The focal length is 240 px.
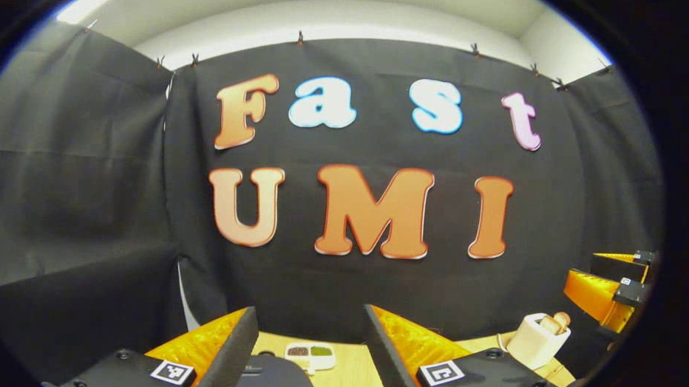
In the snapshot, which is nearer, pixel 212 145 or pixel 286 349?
pixel 286 349

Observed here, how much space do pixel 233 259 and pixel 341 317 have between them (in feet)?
1.548

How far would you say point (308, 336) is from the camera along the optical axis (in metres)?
0.703

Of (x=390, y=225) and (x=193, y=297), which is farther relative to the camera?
(x=193, y=297)

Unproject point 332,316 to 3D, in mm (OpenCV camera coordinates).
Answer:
(-27, 467, 694)

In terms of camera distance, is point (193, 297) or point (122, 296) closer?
point (122, 296)

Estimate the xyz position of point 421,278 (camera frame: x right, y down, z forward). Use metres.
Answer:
(0.257, 0.299, 0.682)

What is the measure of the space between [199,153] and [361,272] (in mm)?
844

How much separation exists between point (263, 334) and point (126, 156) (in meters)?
0.942

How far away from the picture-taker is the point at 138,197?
0.656m

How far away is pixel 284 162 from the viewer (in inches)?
30.05

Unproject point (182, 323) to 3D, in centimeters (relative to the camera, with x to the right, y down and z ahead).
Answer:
(-76.4, 71.6, 77.3)

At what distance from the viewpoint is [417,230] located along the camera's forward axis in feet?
2.223

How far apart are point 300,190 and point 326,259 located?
262mm

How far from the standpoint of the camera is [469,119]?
0.692 meters

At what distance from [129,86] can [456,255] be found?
1444mm

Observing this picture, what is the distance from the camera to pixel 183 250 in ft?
2.764

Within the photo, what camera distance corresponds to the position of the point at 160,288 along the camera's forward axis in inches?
27.07

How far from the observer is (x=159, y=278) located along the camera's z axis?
0.690 m

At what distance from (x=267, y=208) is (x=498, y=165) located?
800 mm

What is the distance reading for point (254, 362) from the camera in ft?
1.053
